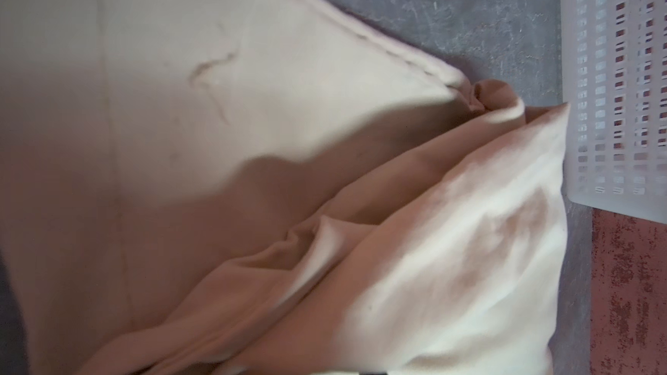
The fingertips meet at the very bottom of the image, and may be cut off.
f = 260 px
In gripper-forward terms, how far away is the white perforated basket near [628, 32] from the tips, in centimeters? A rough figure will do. around 21 centimeters
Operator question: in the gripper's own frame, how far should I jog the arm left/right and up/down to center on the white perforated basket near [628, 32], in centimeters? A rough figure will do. right: 27 centimeters / up: 12 centimeters
